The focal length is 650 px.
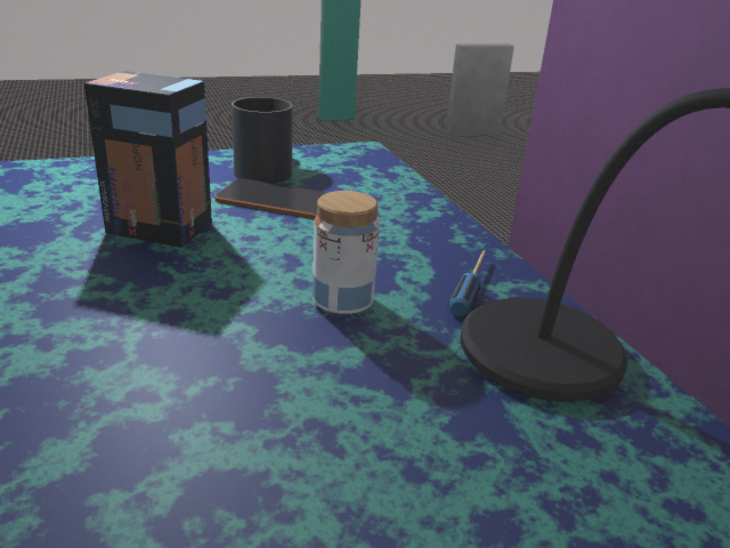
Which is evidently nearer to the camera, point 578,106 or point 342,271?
point 342,271

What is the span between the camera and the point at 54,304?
60.5cm

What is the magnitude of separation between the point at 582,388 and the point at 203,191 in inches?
18.29

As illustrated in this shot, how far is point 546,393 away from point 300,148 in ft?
2.180

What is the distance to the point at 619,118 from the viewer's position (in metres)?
1.011

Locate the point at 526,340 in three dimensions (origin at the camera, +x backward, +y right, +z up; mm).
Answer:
(-567, 141, -58)

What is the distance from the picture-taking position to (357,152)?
41.64 inches

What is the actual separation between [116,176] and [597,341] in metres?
0.517

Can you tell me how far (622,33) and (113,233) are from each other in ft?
2.585

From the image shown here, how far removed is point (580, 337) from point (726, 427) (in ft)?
0.430

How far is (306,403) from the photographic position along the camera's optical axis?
0.503 m

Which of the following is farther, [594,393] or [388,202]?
[388,202]

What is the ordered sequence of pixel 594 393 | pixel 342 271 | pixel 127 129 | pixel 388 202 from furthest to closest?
pixel 388 202, pixel 127 129, pixel 342 271, pixel 594 393

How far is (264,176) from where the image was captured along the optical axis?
0.902m

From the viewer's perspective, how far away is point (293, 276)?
679mm

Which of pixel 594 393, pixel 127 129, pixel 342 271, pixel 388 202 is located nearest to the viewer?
pixel 594 393

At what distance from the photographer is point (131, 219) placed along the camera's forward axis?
72.2 cm

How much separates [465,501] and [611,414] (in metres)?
0.160

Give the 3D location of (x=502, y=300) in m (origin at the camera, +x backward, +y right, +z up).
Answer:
(-0.626, 0.133, -0.026)

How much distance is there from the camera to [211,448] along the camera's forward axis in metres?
0.456

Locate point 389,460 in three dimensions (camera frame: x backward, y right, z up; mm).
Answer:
(-455, 17, -131)

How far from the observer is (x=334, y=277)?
1.948 feet
